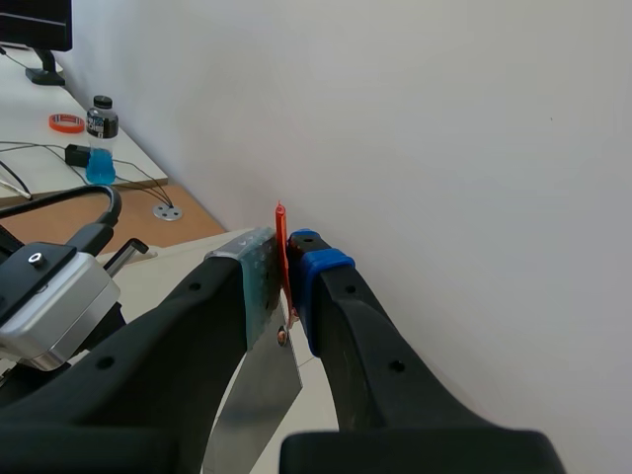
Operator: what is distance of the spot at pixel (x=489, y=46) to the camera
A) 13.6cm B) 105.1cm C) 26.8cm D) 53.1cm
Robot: D
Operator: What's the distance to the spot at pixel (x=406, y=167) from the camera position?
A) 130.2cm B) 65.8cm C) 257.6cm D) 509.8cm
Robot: B
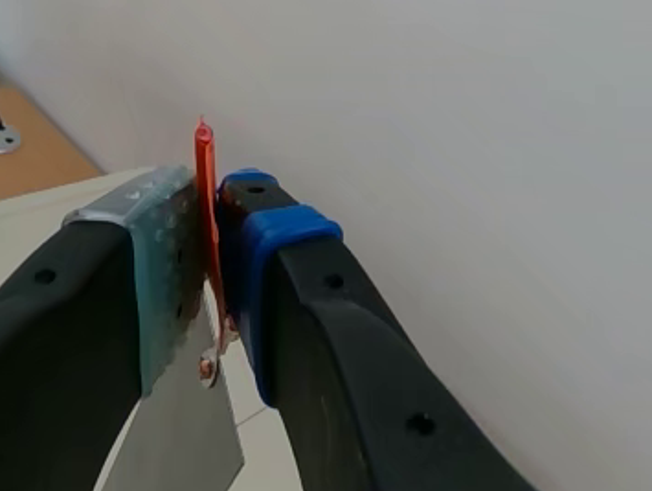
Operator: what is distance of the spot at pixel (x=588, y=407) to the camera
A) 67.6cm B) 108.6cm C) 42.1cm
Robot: A
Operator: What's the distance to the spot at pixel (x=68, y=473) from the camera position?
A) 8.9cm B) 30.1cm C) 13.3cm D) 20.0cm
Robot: A
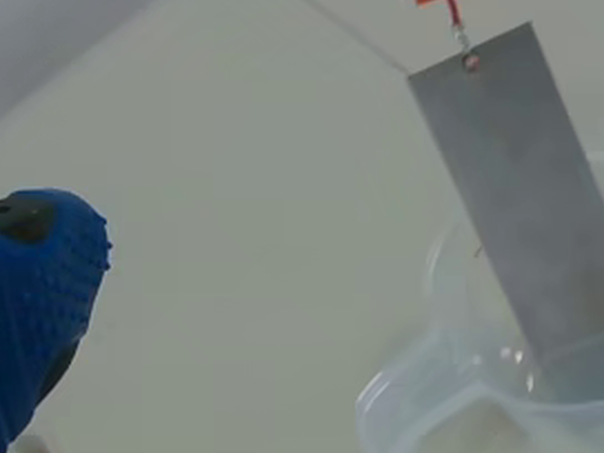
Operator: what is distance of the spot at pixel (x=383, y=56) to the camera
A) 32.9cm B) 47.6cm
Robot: B
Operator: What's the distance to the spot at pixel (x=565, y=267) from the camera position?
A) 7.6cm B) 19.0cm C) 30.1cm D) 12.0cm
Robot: C
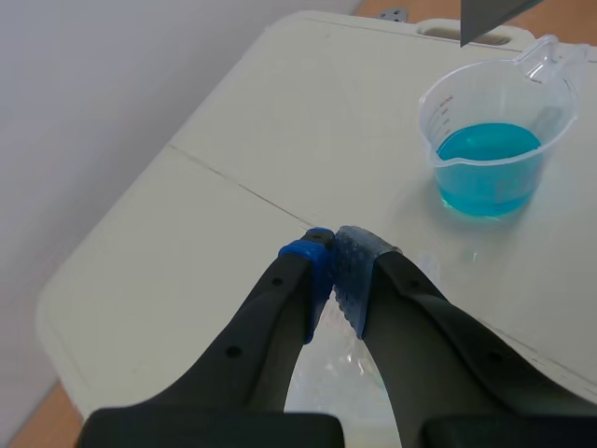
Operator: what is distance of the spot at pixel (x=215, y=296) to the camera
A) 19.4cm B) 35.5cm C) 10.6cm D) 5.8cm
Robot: B
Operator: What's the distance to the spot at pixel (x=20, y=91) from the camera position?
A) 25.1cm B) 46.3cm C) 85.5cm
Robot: B
